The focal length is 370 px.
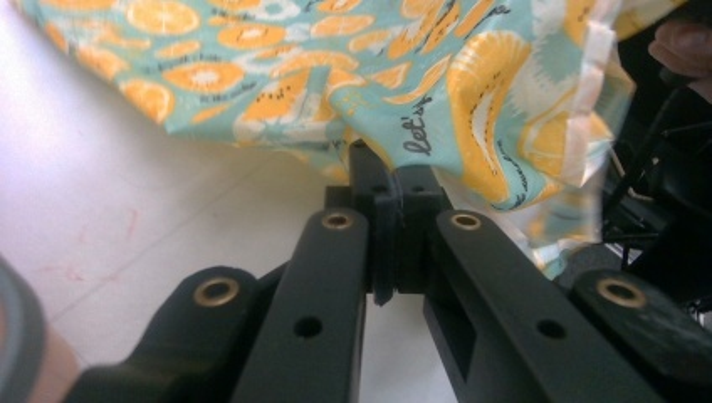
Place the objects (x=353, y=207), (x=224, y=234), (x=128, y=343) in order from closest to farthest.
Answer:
(x=353, y=207) → (x=128, y=343) → (x=224, y=234)

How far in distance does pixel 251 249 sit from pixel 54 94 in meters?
0.17

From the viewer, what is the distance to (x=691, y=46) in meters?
0.26

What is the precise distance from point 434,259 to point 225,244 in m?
0.17

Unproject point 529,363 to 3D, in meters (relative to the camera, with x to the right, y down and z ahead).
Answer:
(0.023, 0.021, 0.048)

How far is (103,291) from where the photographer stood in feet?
0.62

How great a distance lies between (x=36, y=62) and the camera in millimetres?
248

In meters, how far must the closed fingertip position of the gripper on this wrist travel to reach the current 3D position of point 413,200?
0.02

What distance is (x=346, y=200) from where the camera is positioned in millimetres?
98

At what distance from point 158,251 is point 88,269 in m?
0.03

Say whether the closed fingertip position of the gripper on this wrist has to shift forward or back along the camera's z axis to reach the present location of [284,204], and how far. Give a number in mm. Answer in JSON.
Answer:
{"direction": "forward", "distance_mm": 144}

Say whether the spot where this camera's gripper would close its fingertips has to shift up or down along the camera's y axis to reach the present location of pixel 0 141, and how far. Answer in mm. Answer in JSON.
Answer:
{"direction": "up", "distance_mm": 30}

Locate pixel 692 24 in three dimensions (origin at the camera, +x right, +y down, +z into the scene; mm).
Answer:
(237, -125, 256)

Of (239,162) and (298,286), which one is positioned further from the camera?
(239,162)

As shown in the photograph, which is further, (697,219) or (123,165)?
(697,219)

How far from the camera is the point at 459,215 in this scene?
0.278 feet

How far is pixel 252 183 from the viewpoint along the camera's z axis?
0.25 metres

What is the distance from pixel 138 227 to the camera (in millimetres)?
211

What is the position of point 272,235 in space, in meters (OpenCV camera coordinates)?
(-0.054, 0.022, 0.236)

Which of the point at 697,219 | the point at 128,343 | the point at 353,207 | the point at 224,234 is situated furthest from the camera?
the point at 697,219

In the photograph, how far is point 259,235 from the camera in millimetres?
233

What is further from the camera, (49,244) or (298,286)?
(49,244)

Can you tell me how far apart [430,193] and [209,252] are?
0.17 m

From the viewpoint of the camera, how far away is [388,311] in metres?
0.23

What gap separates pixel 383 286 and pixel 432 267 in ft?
0.05

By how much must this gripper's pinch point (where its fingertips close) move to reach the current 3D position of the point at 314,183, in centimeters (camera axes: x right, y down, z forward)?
(-3.5, -0.9, 16.1)

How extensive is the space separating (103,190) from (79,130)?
50 millimetres
